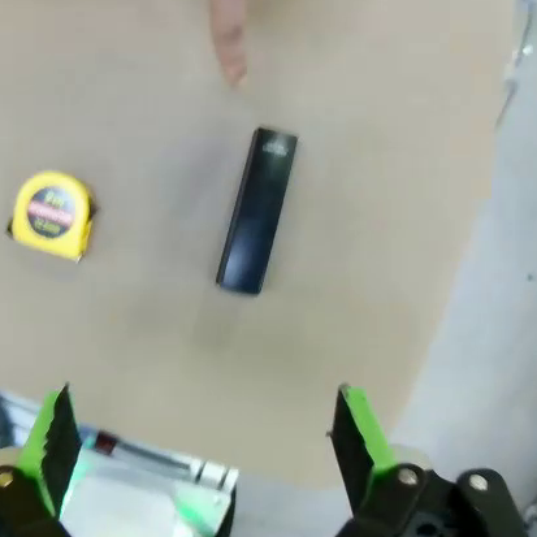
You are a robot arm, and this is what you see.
[request] how long the stapler in real life
[inches]
[reply] around 4.4 inches
[request] Compared to 0.5 inches, is the stapler wider? (Y/N)
[reply] Y
[request] Please report the distance between the lens and the stapler. [inches]
[reply] around 12.1 inches
